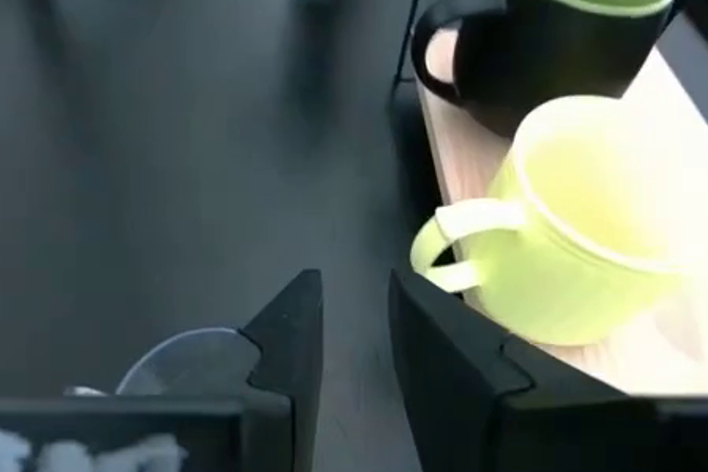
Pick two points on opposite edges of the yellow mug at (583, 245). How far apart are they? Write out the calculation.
Physical span ≈ 7.5 cm
Edge pixels: (501, 168), (647, 306)
Span in pixels = √((647 - 501)² + (306 - 168)²) = 201 px
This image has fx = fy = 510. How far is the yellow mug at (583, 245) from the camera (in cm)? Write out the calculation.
Distance = focal length · physical span / span in pixels = 510 · 7.5 / 201 = 19.0 cm
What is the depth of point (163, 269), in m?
0.299
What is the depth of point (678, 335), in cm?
25.2
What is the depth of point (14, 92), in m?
0.374
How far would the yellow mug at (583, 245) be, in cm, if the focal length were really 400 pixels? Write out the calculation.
Distance = focal length · physical span / span in pixels = 400 · 7.5 / 201 = 14.9 cm
